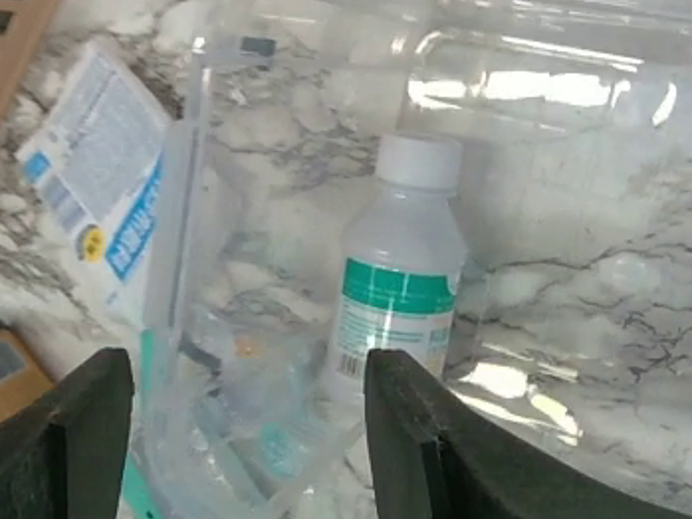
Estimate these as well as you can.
Q1. If the green label @ <391, 292> were removed, would the number of items to the left of the gripper, from the camera's view, go down?
A1. no

Q2. As the camera sees it, are both 'the gripper isn't left of the green label @ <391, 292>' and 'the green label @ <391, 292> isn't right of the gripper' true?
A2. no

